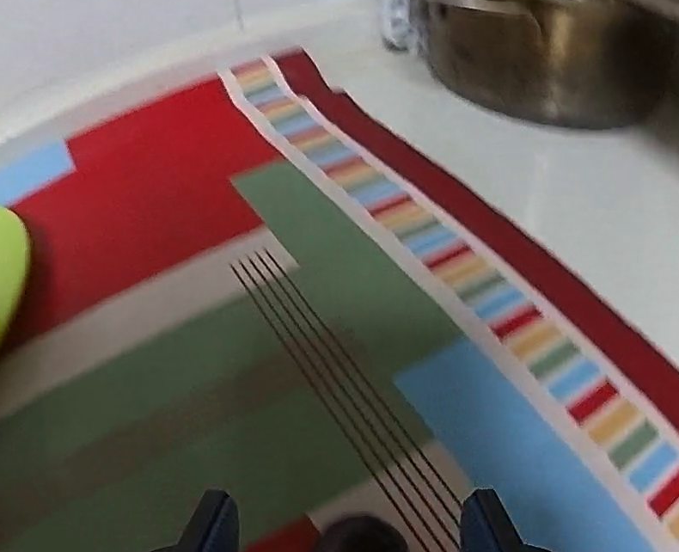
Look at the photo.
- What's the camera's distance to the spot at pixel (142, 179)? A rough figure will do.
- approximately 32 centimeters
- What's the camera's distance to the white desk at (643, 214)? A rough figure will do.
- approximately 27 centimeters
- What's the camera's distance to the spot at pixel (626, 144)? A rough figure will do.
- approximately 33 centimeters
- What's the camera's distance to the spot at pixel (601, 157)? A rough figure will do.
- approximately 31 centimeters
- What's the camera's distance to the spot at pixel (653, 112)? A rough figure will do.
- approximately 34 centimeters
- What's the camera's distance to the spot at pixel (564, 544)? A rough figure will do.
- approximately 15 centimeters
